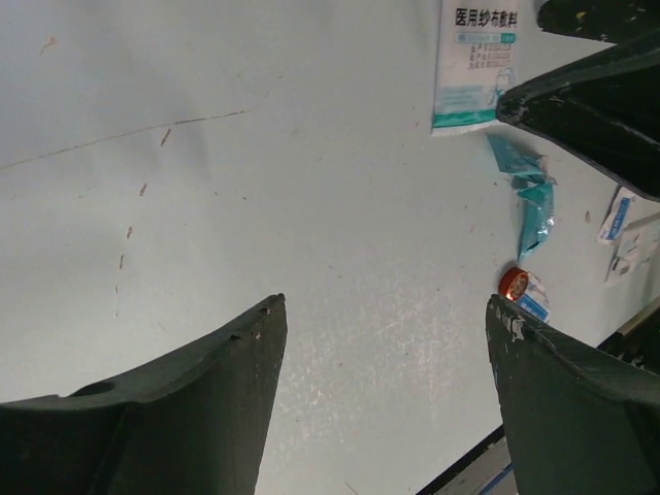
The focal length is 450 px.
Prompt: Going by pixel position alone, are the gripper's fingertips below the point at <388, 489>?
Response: no

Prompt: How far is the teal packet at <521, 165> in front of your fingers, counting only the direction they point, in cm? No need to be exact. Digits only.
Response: 12

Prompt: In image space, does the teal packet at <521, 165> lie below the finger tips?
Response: no

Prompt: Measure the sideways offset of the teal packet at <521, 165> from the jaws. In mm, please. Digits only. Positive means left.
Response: -78

